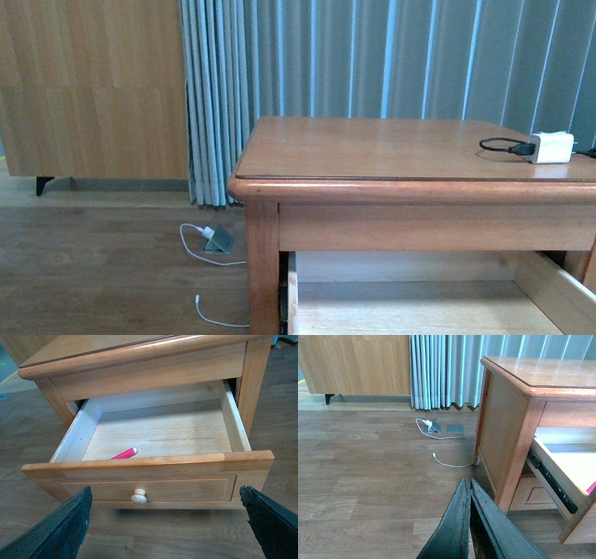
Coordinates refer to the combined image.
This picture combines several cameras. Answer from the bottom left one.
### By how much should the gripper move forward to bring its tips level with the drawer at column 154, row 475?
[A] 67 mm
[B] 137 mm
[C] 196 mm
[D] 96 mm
[B]

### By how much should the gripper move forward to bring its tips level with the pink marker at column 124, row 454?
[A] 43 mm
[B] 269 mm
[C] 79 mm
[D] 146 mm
[B]

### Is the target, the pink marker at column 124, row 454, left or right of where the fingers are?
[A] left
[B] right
[A]

